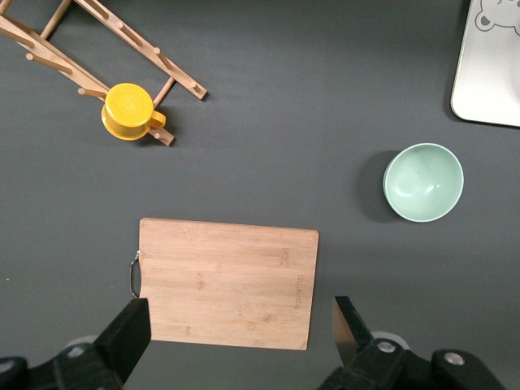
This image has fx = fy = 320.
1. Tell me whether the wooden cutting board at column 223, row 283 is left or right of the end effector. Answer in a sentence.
It's left for the wooden cutting board.
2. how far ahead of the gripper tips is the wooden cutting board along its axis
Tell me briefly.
Close to 42.2 cm.
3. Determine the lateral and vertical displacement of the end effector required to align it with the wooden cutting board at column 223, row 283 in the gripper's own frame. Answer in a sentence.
It's 6.5 cm left and 13.7 cm down.
